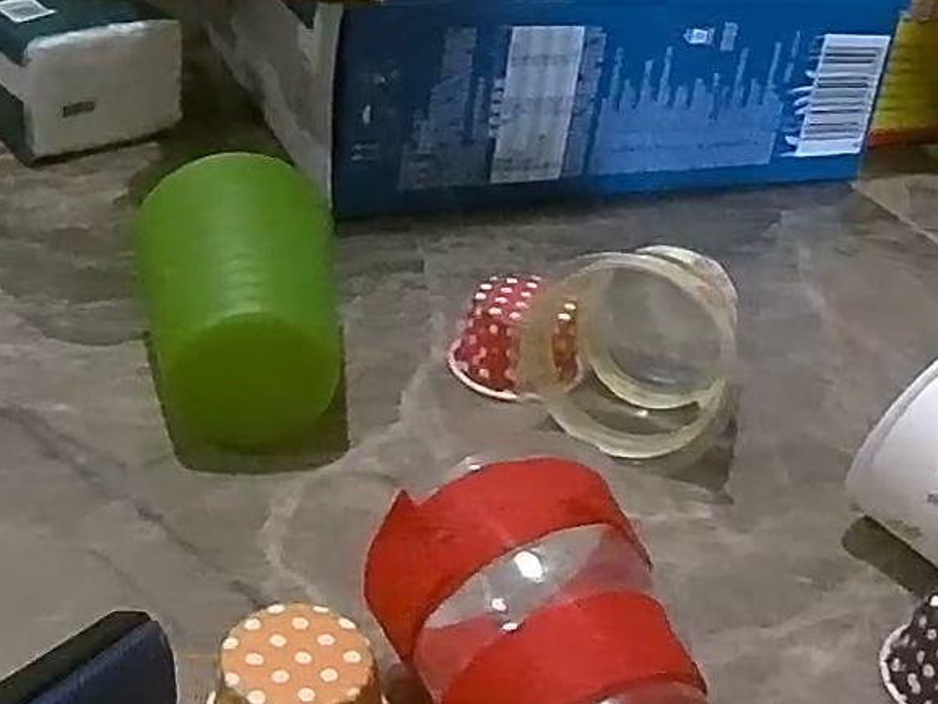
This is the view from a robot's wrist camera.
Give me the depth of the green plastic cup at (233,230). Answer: 388 mm.
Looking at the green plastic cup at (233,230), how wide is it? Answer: 62 mm.
